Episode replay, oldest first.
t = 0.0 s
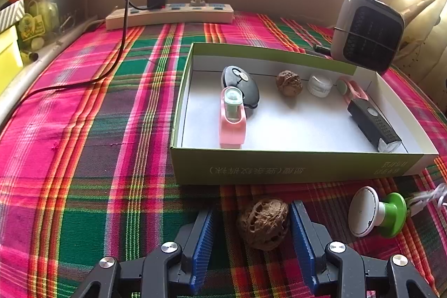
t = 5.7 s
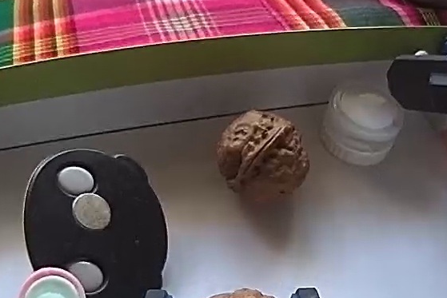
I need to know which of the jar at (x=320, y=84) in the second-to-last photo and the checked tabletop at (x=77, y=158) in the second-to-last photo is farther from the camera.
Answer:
I think the jar.
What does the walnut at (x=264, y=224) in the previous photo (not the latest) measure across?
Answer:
Best guess: 2.8 centimetres.
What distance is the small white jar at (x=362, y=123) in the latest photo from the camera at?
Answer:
I'd say 15.8 centimetres.
